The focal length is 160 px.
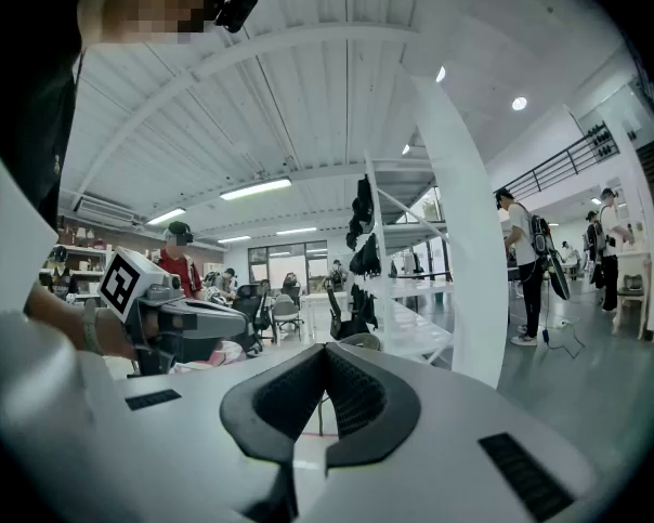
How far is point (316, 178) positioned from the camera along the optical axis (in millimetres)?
2347

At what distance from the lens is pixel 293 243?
4.249 meters

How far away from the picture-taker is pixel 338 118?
4.864 feet

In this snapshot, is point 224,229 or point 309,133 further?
point 224,229

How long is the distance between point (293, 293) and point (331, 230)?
1.903 metres

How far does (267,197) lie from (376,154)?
2097 mm

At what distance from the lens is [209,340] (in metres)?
0.163

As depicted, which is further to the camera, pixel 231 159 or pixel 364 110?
pixel 231 159

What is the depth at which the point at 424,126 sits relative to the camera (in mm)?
867

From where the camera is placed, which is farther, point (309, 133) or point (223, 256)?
point (223, 256)

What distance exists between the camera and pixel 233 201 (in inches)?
114.57

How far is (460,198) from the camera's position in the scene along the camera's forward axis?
0.724 meters

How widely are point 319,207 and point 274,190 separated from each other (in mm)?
1203

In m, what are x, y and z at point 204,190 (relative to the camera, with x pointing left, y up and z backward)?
(2.160, 1.249, -2.358)

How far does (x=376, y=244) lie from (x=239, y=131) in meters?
1.970

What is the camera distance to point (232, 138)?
1.526 metres

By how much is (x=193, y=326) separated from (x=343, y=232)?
4.249m

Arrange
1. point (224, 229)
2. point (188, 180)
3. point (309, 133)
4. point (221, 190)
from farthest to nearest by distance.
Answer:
point (224, 229) → point (221, 190) → point (188, 180) → point (309, 133)

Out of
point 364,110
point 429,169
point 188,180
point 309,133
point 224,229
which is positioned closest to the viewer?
point 429,169

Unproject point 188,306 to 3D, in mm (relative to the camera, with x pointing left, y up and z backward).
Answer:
(163, -53, -157)

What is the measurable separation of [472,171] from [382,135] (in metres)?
1.620

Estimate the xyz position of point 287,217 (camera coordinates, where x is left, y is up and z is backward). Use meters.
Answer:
(0.970, 1.087, -3.875)

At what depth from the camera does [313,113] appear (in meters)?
1.392
